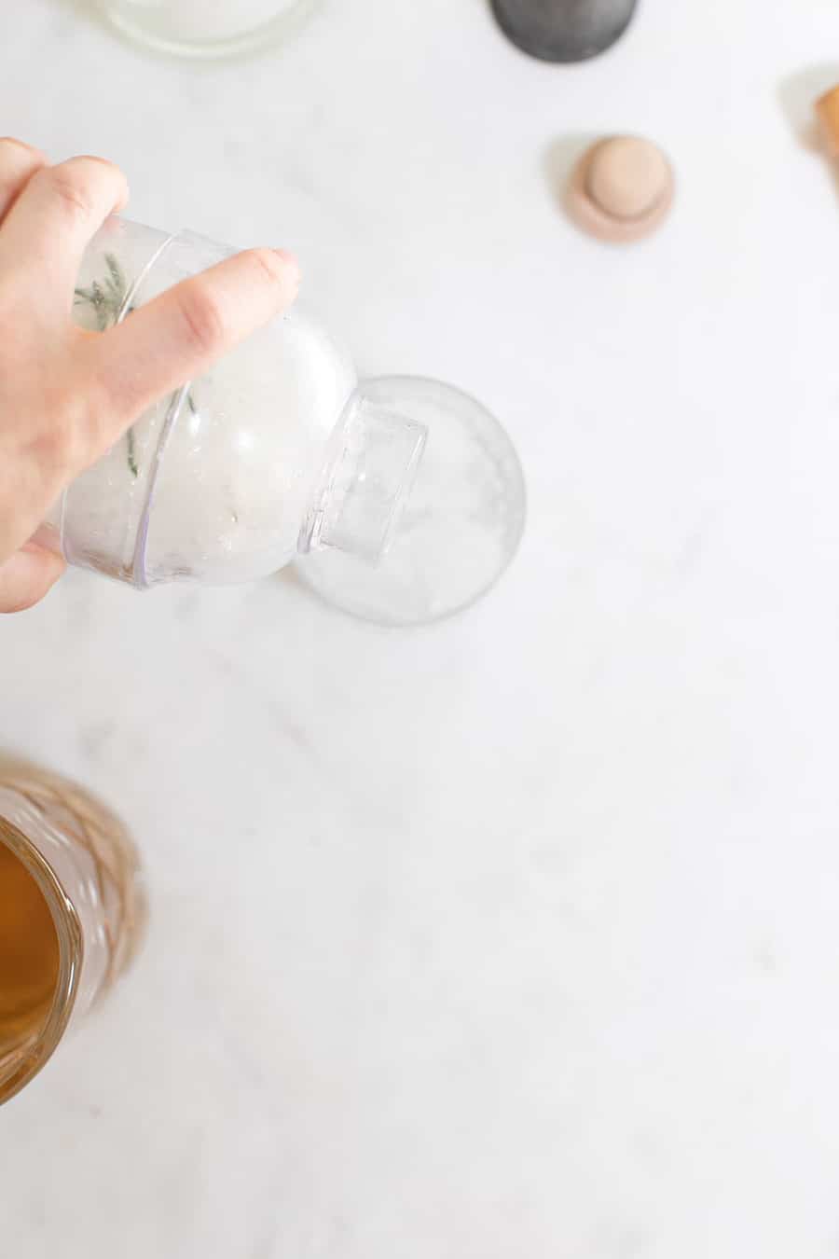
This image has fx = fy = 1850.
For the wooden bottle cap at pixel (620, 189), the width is 0.035 metres.
